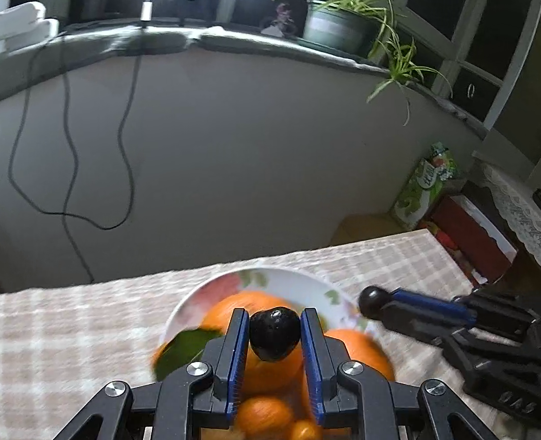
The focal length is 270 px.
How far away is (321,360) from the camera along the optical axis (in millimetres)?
81

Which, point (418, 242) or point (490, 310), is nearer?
point (490, 310)

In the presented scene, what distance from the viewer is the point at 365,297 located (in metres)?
0.153

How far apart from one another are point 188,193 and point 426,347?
491 mm

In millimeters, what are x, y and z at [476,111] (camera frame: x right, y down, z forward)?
(1616, -916, 1603)

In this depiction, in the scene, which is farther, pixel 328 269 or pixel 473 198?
pixel 473 198

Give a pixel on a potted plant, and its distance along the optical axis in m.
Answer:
(338, 26), 0.459 m

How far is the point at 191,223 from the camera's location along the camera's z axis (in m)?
0.596

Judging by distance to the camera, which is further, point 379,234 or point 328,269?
point 379,234

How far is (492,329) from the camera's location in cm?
12.8

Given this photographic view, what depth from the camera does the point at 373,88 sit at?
21.26 inches

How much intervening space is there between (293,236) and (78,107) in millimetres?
635

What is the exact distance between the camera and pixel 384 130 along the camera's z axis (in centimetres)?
64.4

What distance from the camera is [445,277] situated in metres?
0.347

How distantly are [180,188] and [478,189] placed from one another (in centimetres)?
114.2

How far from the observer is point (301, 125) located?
542 millimetres

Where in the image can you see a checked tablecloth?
[35, 351]

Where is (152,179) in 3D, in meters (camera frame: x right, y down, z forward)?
(-0.222, -0.079, 0.480)

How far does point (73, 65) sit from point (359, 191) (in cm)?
75.4

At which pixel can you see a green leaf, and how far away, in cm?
(182, 349), 12.9 cm
